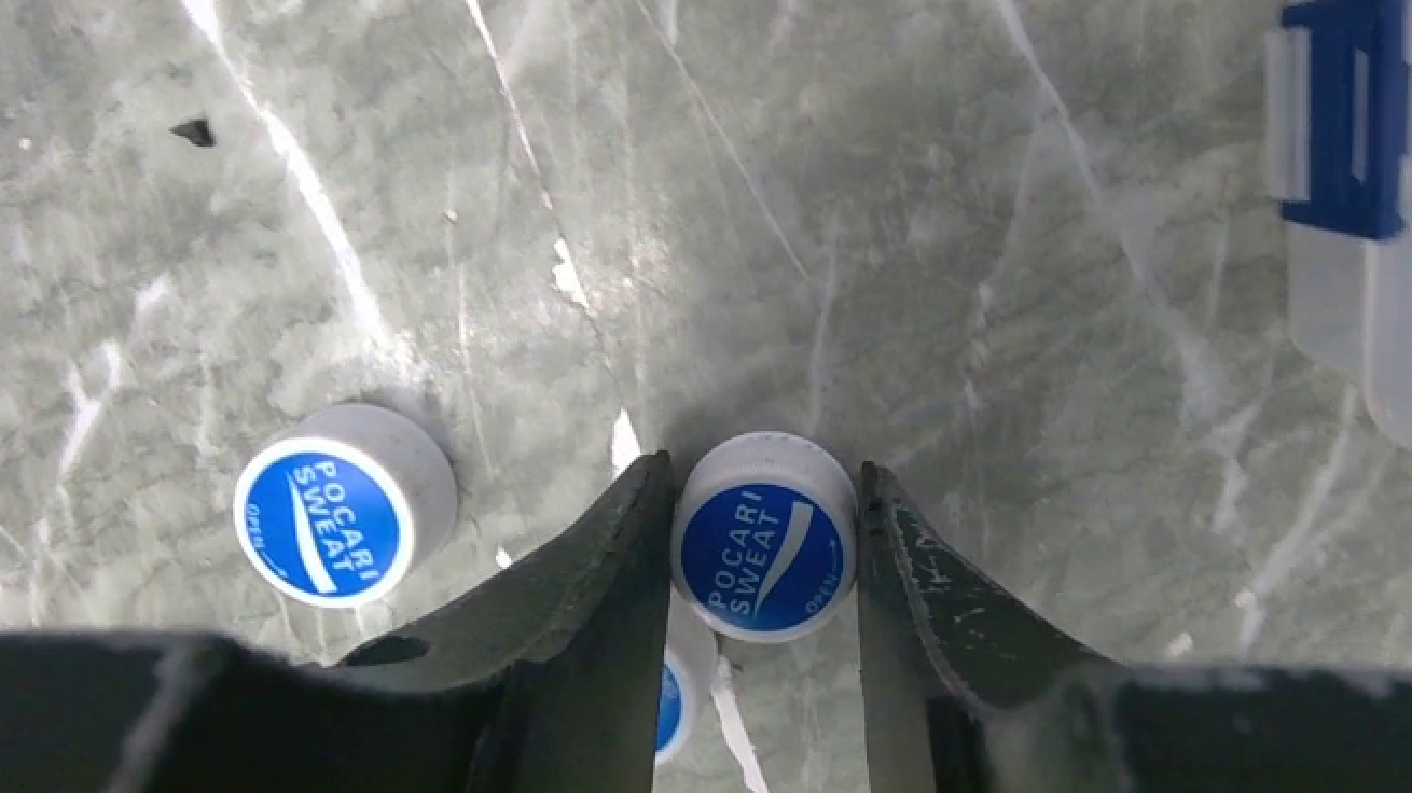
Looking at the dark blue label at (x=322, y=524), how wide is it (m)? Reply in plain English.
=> Measured across, the dark blue label at (x=322, y=524) comes to 0.024 m.
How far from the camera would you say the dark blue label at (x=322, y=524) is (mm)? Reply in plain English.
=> From where the picture was taken, the dark blue label at (x=322, y=524) is about 144 mm away.
